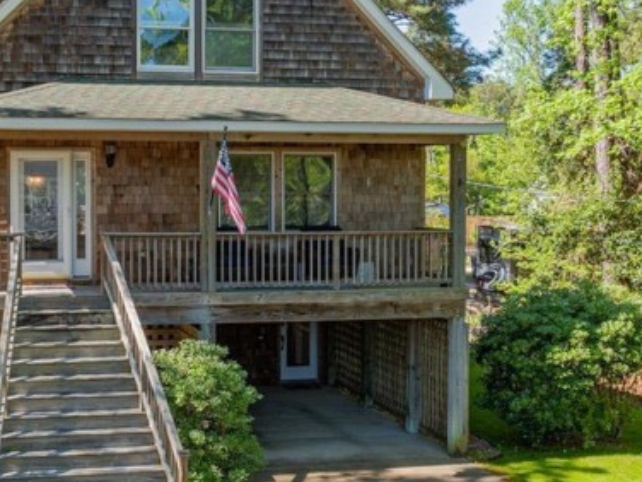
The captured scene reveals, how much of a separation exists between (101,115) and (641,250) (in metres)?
12.0

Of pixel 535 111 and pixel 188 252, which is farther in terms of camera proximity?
pixel 535 111

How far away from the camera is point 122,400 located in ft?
38.1

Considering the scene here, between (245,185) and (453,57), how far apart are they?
70.7 feet

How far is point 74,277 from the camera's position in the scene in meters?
14.9

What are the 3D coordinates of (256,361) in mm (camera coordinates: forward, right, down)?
(18135, -1304, 2397)

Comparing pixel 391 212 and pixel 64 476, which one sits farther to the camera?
pixel 391 212

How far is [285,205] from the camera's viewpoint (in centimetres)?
1608

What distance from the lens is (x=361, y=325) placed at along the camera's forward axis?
17627mm

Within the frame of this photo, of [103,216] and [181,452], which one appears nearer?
[181,452]

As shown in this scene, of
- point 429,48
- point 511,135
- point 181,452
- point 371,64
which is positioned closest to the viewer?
point 181,452

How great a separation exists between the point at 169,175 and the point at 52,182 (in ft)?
6.45

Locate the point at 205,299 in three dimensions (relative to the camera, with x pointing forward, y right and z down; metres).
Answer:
(13.06, -1.68, 0.85)

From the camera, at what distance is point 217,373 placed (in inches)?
430

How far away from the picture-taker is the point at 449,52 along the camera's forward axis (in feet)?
116

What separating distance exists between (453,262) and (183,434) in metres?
5.55

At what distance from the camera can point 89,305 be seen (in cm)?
1350

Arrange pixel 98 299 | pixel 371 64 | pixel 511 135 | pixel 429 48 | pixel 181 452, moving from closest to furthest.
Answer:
pixel 181 452, pixel 98 299, pixel 371 64, pixel 511 135, pixel 429 48

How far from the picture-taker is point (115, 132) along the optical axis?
41.4 ft

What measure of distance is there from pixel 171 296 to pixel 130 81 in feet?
14.3

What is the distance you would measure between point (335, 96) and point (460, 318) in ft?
14.0

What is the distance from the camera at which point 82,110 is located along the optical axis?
41.5 feet

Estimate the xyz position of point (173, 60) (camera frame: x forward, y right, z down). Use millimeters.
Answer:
(15602, -2599, -3165)
